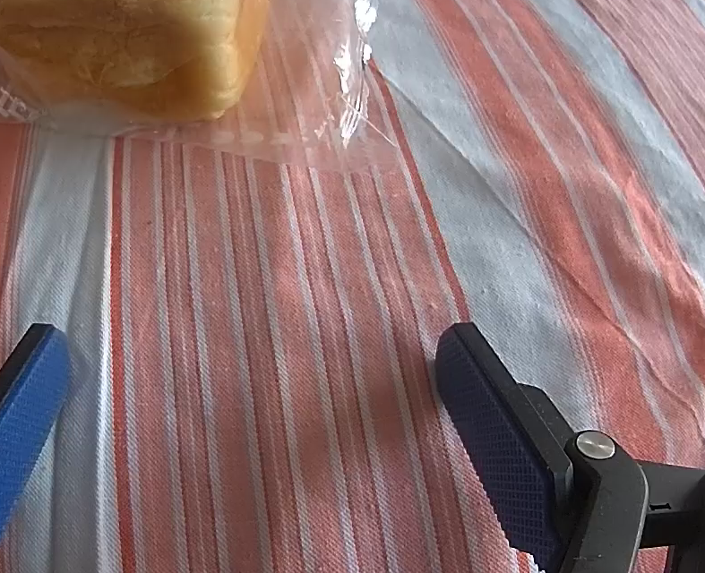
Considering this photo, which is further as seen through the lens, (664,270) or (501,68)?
(501,68)

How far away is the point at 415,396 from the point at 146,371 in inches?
2.36

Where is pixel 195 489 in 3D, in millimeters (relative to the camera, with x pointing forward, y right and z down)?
(107, -31, 43)

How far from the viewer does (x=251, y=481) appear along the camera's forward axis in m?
0.11

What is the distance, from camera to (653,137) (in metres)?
0.17

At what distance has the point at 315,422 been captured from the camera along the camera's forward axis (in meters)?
0.12

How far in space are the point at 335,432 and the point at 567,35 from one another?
0.570 feet

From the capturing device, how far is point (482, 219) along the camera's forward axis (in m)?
0.15

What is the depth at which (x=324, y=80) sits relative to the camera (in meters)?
0.15

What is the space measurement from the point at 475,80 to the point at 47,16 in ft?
0.44

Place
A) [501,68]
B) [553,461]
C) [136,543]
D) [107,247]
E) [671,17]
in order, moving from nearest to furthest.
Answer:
[553,461]
[136,543]
[107,247]
[501,68]
[671,17]

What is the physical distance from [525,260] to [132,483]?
10.9 centimetres

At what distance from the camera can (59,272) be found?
123 millimetres

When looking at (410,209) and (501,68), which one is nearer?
(410,209)

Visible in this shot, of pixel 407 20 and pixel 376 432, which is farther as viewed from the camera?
pixel 407 20

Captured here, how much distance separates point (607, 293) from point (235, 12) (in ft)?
0.41

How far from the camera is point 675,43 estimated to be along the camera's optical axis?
206 millimetres

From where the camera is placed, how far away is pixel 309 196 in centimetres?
14.3

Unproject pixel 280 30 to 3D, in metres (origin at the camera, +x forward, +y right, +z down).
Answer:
(0.140, -0.018, -0.070)

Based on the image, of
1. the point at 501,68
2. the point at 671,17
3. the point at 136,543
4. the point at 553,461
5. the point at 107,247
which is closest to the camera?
the point at 553,461

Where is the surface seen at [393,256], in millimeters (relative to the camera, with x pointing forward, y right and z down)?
(138, 10, -7)

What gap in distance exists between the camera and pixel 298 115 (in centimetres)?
15.5

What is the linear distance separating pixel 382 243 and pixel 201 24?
0.07 m
